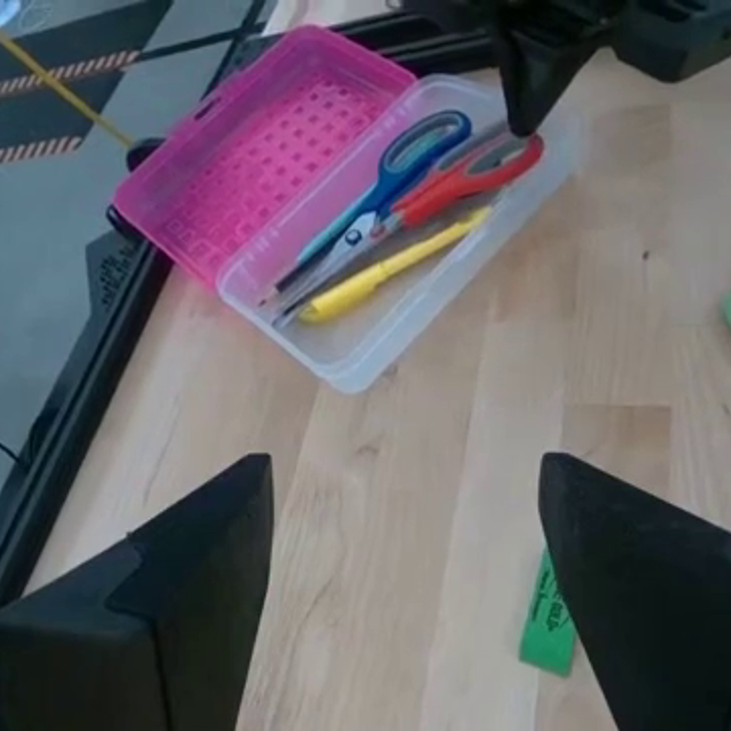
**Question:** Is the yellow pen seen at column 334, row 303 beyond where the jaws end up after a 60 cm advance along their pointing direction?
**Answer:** no

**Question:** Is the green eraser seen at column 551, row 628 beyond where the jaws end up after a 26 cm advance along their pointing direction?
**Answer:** no

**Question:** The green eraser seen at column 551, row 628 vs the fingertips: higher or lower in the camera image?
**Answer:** lower

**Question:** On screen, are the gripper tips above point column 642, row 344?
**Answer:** no

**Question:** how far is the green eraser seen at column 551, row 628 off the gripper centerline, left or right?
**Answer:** right 0.072 m

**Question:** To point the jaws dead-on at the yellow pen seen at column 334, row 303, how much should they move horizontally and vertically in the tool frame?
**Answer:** left 0.021 m, then down 0.044 m

